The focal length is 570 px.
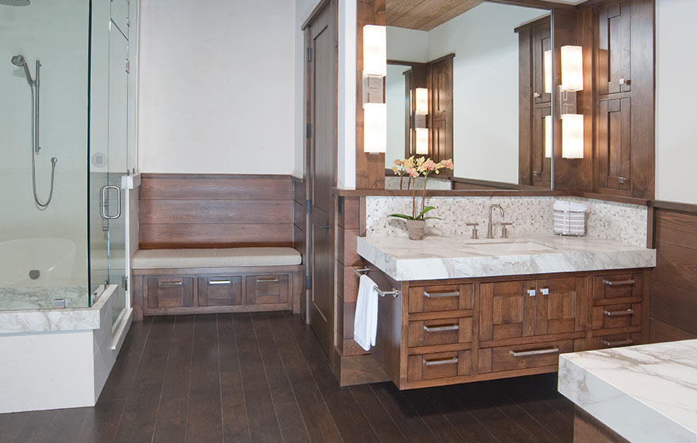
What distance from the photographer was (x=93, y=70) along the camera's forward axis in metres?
2.85

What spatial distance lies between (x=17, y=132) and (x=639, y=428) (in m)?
2.87

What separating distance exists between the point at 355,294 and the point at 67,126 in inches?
65.3

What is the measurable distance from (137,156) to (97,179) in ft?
5.49

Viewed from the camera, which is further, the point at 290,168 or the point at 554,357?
the point at 290,168

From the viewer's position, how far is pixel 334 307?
3236mm

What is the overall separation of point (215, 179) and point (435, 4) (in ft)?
7.94

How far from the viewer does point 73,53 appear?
2725mm

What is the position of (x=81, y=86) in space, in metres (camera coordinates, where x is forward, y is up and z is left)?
(2.73, 0.64, 1.27)

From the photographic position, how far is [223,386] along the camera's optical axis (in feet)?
9.90

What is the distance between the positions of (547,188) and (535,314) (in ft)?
3.40

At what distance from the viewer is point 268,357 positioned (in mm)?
3467

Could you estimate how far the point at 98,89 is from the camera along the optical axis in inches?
118

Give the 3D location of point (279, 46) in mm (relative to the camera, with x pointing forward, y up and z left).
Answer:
(4789, 1466, 572)

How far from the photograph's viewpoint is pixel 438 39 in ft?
10.6

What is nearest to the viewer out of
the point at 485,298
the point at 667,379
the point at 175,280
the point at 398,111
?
the point at 667,379

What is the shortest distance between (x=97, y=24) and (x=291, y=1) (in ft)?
7.08

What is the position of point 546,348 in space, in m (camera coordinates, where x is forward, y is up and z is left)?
(2.73, -0.60, -0.94)

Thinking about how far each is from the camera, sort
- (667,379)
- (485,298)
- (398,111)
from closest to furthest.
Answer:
(667,379)
(485,298)
(398,111)

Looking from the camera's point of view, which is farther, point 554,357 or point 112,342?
point 112,342

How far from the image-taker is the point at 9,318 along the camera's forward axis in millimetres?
2633

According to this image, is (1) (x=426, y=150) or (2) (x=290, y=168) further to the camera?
(2) (x=290, y=168)

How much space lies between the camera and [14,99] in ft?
9.05
